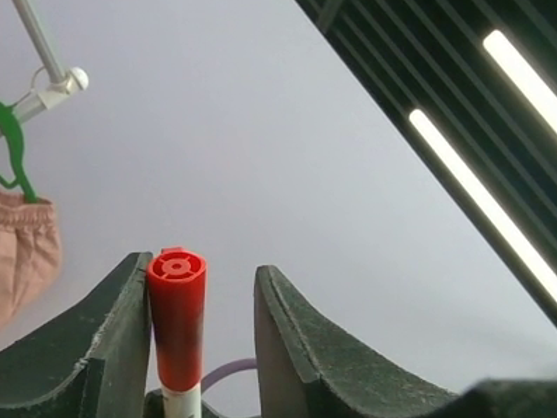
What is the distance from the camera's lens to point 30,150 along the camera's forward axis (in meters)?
0.855

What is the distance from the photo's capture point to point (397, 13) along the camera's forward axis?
10.928ft

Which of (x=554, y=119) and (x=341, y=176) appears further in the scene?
(x=554, y=119)

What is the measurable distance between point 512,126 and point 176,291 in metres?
3.307

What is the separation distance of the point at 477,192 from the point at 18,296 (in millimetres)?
3177

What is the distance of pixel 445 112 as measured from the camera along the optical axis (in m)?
3.453

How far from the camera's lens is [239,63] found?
0.951 metres

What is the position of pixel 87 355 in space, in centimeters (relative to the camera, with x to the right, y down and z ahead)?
(-2.7, 2.1, 8.3)

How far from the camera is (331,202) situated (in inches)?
36.30

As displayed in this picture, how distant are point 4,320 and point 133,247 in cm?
20.2

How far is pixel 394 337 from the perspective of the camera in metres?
0.885

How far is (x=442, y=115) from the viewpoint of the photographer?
11.417 ft

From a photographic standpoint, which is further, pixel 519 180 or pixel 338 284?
pixel 519 180

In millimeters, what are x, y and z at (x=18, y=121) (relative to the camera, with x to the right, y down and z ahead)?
(-316, -107, 702)

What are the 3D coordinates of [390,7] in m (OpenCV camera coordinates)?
(0.594, -1.088, 3.344)

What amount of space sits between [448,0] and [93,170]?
263.8cm

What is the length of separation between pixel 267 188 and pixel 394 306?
25.0cm

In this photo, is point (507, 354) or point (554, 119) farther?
point (554, 119)

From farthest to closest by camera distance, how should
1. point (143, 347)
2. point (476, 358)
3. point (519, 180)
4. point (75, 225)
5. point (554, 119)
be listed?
point (519, 180), point (554, 119), point (476, 358), point (75, 225), point (143, 347)

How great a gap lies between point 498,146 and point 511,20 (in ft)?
2.269

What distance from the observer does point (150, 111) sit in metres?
0.906

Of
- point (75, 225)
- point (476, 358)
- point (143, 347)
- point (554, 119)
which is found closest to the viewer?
point (143, 347)

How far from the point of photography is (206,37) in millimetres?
951
